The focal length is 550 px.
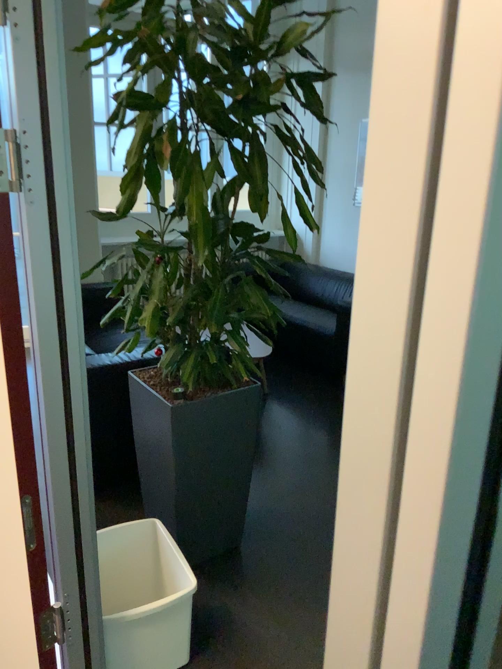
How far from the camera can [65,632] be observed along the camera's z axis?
1447 millimetres

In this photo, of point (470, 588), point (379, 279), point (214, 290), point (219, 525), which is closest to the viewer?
point (379, 279)

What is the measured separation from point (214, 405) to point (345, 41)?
12.8 ft

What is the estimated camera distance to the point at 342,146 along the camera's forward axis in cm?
498

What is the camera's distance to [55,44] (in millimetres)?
1064

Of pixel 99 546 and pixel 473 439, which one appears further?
pixel 99 546

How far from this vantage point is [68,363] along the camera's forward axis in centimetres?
125

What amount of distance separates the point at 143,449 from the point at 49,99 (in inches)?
59.2

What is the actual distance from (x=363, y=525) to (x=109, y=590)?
1.75 m

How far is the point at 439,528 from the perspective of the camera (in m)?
0.35

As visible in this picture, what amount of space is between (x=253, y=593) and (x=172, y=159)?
158 cm

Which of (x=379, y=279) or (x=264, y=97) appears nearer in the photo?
(x=379, y=279)

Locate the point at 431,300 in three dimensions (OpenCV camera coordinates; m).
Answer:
(0.11, -0.02, 0.32)

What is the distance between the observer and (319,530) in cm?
240

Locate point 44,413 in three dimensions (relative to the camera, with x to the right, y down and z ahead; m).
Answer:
(-0.47, 0.19, 1.26)

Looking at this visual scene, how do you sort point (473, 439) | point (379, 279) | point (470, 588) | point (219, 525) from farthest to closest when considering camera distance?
1. point (219, 525)
2. point (470, 588)
3. point (379, 279)
4. point (473, 439)

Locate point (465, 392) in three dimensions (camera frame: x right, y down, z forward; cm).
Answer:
(13, 4, 33)

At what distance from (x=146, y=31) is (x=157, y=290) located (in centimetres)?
83

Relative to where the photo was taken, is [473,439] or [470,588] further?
[470,588]

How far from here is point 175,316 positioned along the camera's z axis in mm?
2055

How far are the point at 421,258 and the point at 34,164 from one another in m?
0.98

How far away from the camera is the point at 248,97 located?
1.82 m

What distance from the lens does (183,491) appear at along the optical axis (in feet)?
6.84
